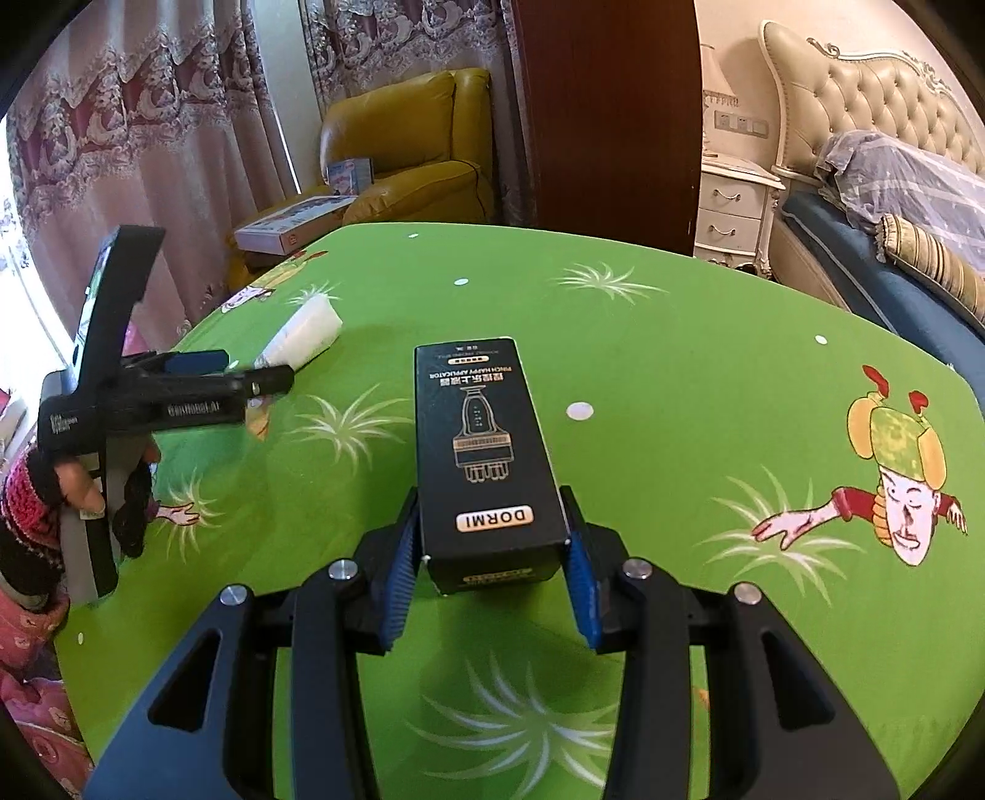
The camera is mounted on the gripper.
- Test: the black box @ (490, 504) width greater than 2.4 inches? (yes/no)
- No
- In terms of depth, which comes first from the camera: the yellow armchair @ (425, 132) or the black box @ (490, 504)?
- The black box
